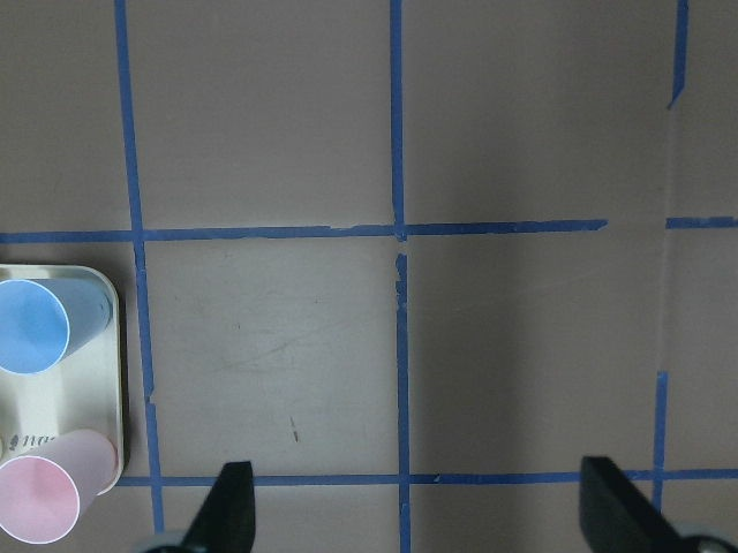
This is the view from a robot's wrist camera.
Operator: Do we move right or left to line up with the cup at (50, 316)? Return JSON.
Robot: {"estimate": "left"}
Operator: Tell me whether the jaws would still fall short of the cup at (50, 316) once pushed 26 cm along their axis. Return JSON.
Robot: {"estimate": true}
